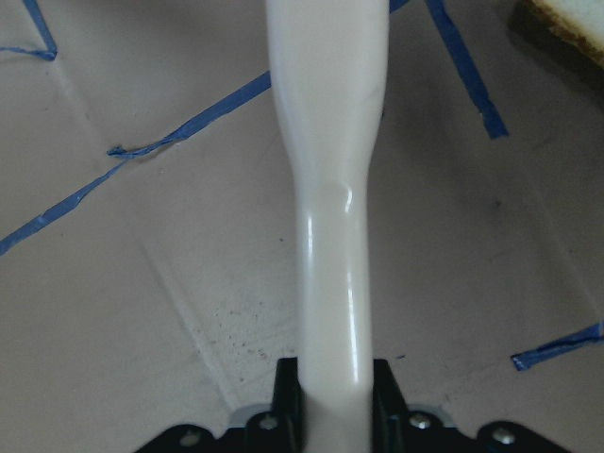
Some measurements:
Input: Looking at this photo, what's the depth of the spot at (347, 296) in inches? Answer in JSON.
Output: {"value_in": 5.3}
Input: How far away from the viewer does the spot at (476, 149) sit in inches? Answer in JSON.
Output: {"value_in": 10.6}
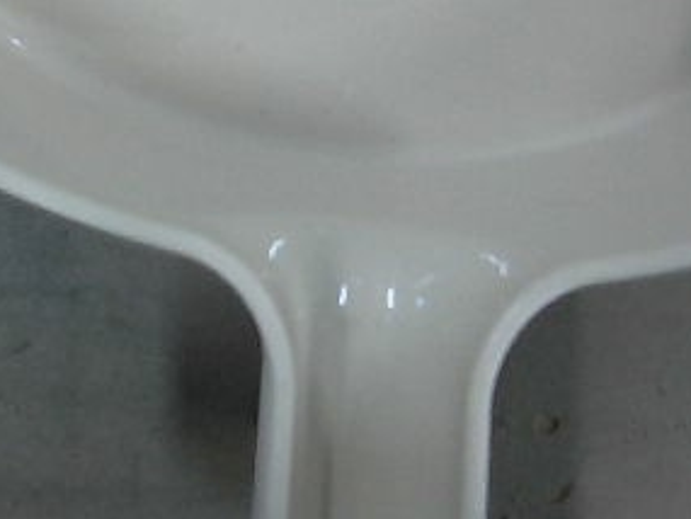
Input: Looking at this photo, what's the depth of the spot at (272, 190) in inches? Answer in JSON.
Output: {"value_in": 8.4}
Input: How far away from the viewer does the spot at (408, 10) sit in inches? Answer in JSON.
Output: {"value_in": 8.3}
